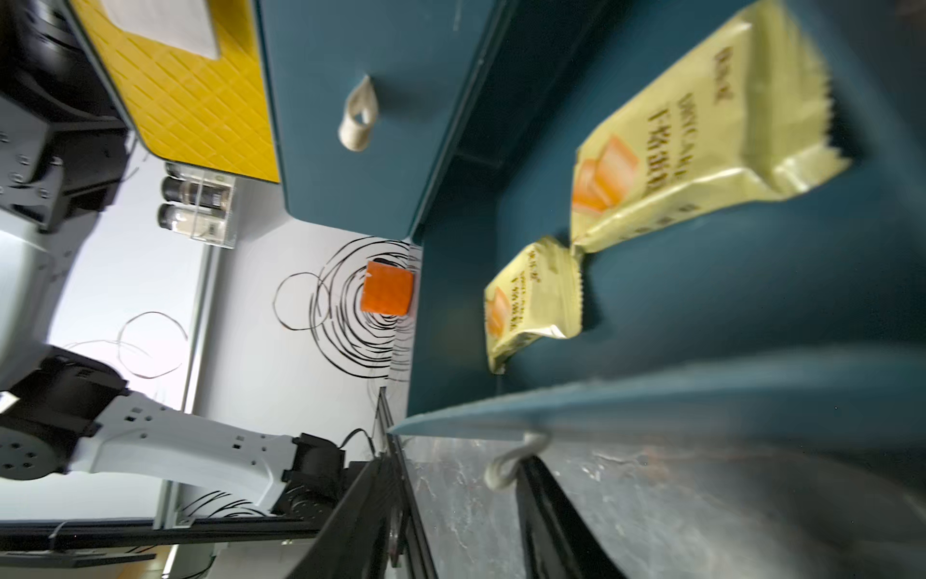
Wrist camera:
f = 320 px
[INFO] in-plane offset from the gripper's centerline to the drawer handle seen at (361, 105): Left 3.4 centimetres and up 9.1 centimetres
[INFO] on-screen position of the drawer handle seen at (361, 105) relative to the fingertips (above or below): Above
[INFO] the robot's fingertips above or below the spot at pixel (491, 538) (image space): Above
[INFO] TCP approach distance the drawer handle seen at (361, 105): 6.6 centimetres
